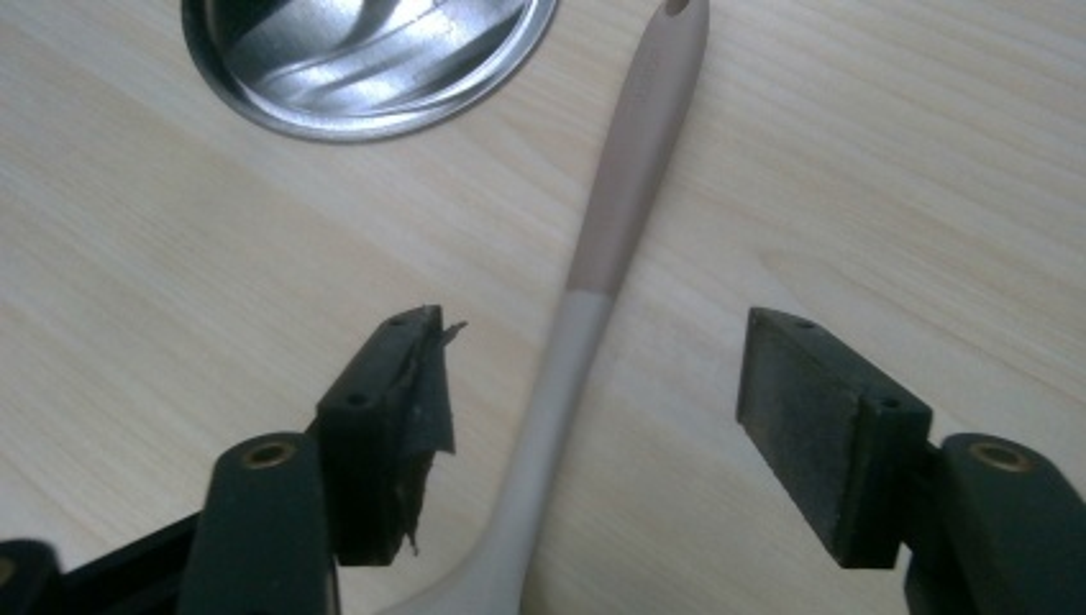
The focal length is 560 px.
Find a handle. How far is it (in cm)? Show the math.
Location: (656, 88)
Edges: (607, 135), (670, 156)
Apparent size = √((670 − 607)² + (156 − 135)²) = 66 px
Physical size ≈ 2.3 cm
Distance = focal length × physical size / apparent size = 560 × 2.3 / 66 = 19.5 cm
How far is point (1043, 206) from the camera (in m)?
0.18
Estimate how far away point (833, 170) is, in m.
0.19
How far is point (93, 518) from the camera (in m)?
0.17
